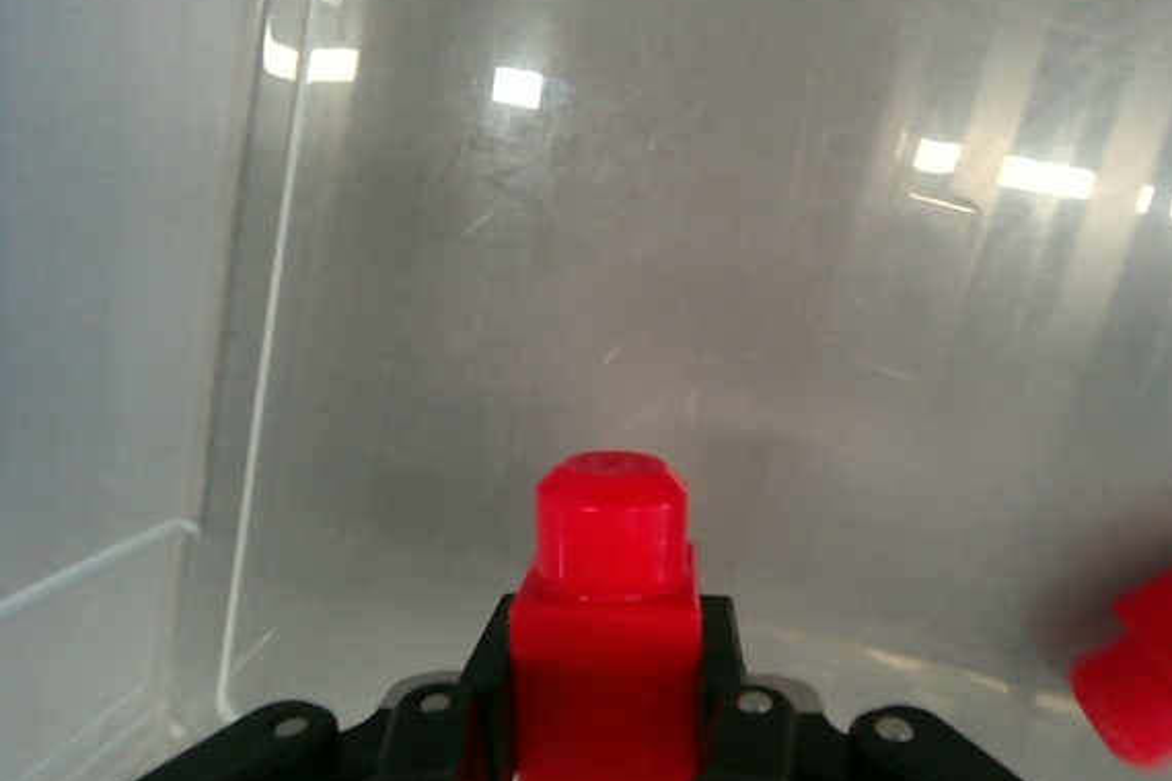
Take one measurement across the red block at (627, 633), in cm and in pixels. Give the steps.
Physical size ≈ 3.0 cm
Edge pixels: (510, 633), (700, 633)
Size in the image = 700 - 510 = 190 px
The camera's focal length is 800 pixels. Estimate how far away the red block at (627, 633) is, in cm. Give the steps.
Distance = focal length × physical size / size in the image = 800 × 3.0 / 190 = 12.6 cm
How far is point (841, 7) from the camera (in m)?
0.175
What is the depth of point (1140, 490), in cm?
19.6
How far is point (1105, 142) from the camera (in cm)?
17.9
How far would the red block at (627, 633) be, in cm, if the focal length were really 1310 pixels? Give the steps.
Distance = focal length × physical size / size in the image = 1310 × 3.0 / 190 = 20.7 cm
